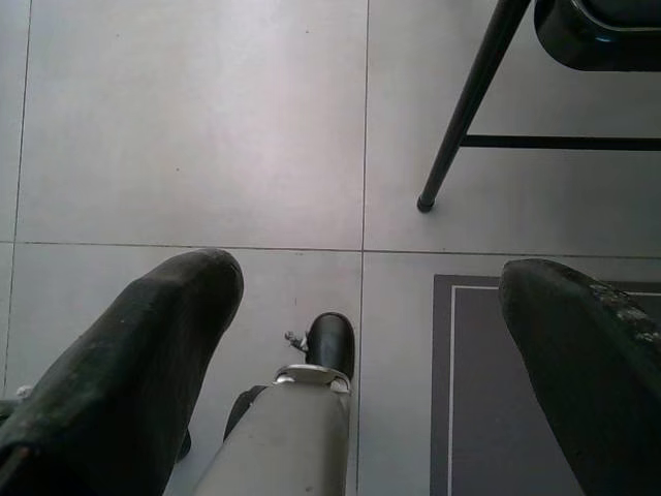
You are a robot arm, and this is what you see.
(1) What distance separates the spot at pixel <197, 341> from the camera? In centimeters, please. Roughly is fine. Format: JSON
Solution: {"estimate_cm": 8}
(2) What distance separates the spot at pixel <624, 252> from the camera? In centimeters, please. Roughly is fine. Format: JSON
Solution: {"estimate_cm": 63}
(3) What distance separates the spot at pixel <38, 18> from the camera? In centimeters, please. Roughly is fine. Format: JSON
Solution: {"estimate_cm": 71}
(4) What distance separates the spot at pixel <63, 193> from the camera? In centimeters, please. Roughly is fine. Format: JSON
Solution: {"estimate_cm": 69}
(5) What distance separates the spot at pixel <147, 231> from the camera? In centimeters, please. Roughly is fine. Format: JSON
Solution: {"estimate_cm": 67}
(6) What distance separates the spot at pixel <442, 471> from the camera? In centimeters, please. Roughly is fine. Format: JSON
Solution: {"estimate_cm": 62}
